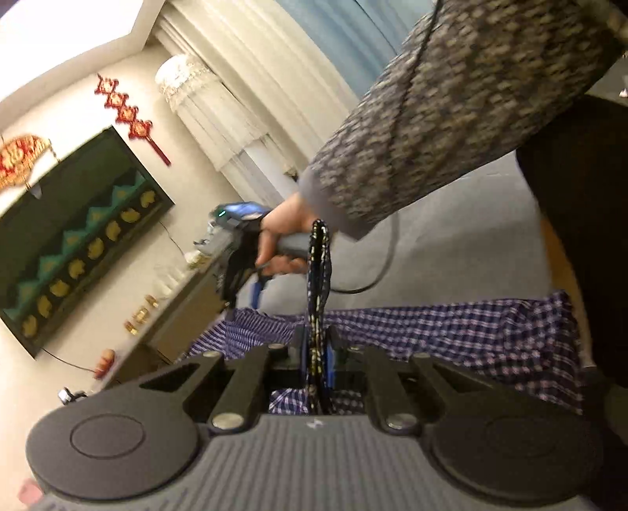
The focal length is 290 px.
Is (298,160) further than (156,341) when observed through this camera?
Yes

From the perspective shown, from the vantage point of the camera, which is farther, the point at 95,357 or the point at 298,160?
the point at 298,160

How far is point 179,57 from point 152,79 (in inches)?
21.52

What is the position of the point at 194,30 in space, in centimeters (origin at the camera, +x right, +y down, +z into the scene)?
(-94.3, -188.9, 159.5)

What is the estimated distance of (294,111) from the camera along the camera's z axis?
1.84m

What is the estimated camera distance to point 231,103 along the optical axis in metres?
1.82

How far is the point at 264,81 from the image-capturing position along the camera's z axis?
5.772ft

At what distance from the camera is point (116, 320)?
1.56m

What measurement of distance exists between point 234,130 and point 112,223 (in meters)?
1.04

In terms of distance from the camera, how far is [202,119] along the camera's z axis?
1.79m

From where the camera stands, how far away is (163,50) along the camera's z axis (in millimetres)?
1995

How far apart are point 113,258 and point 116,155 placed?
0.74 meters

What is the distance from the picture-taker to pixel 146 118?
187.8 centimetres

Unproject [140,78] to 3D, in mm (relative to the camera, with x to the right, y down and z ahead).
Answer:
(-1527, -1680, 1846)

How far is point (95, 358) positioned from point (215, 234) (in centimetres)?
121.8

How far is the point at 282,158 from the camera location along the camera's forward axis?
206.8 cm
